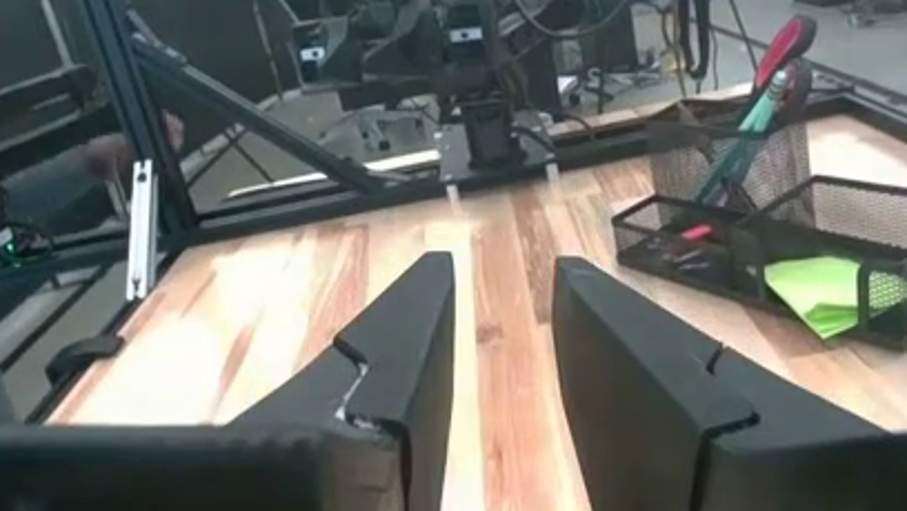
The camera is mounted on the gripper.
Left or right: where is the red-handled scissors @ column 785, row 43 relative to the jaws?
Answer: Right.
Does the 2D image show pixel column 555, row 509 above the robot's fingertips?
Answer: No.
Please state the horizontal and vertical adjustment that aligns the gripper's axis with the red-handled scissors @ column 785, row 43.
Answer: 222 mm right, 41 mm down.
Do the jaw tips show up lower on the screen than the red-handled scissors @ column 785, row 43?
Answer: Yes.
